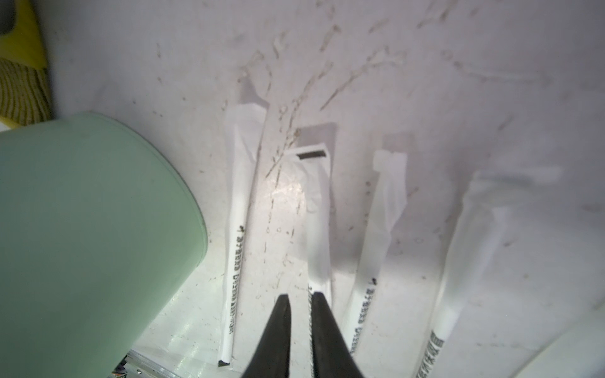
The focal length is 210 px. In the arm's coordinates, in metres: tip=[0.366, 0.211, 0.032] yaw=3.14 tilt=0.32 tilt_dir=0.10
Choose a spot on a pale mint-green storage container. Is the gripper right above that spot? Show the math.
Pale mint-green storage container: at (104, 230)
Going straight down, the gripper lands at: (310, 275)
Offset right in the picture ~ -0.069 m
Offset up in the picture ~ 0.039 m
Picture right, in the arm's axes = (cos(yaw), sin(yaw)) = (cos(3.14), sin(3.14)) = (-1.000, 0.002)
Picture up, in the arm's axes = (-sin(yaw), cos(yaw)) = (-0.002, -1.000)
Move = offset right * picture right + offset up * picture up = -0.069 * (-1.000, 0.002) + 0.039 * (-0.002, -1.000) = (0.069, -0.039) m
New position = tip + move = (0.366, 0.211) + (0.069, -0.039) = (0.435, 0.172) m
Distance to move = sqrt(0.069**2 + (-0.039)**2) = 0.079 m
Lined up (within 0.02 m)? 0.079 >= 0.02, so no
